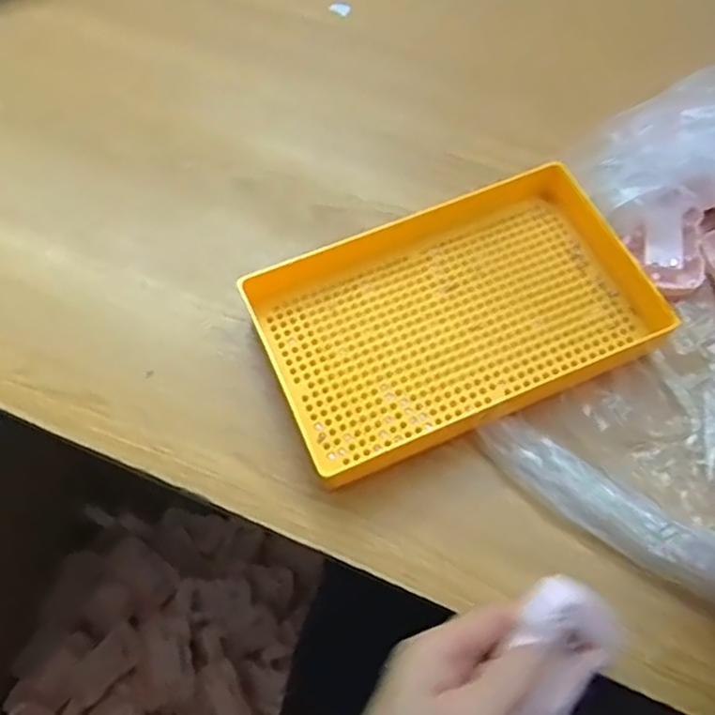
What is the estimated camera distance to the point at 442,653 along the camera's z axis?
0.366 m

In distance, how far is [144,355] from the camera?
513mm

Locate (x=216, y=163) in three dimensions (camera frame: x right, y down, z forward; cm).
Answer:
(-11.1, -15.2, 58.4)

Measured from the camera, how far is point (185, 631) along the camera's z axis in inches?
33.49

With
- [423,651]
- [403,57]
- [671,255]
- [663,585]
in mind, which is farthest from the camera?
[403,57]

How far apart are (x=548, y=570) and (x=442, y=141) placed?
34.1 cm

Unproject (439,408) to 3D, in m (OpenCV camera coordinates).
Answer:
(0.052, 0.033, 0.476)

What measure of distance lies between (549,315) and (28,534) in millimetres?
627

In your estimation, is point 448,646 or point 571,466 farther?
point 571,466

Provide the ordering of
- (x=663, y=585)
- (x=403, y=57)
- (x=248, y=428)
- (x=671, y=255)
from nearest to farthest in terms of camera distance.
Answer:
(x=663, y=585) < (x=248, y=428) < (x=671, y=255) < (x=403, y=57)

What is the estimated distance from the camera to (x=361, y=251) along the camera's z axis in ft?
1.759

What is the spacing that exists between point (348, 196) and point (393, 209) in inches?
1.42

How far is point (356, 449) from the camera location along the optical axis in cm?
46.3

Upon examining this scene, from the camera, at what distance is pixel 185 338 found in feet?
1.705

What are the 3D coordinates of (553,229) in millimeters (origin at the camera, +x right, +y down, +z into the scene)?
(141, -93, 539)

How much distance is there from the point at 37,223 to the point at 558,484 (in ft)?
1.388

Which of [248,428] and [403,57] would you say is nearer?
[248,428]

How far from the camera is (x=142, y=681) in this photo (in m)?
0.838

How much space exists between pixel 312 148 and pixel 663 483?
35.6cm

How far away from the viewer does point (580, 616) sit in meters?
0.379

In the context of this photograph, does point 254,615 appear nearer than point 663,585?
No

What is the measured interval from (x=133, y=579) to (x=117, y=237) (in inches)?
20.98

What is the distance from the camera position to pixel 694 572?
419mm
